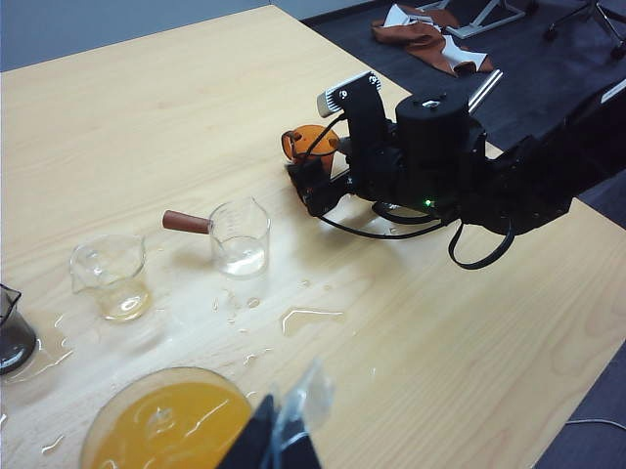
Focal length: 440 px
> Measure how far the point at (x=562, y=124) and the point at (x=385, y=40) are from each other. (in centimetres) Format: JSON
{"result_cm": 232.9}
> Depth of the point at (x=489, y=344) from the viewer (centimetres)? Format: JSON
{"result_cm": 43.2}
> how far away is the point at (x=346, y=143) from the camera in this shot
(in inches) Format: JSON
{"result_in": 20.2}
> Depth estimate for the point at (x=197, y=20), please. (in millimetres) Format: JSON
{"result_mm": 2002}
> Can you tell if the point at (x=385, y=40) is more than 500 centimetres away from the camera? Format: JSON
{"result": false}
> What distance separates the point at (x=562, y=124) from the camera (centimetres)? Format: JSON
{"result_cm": 31.9}
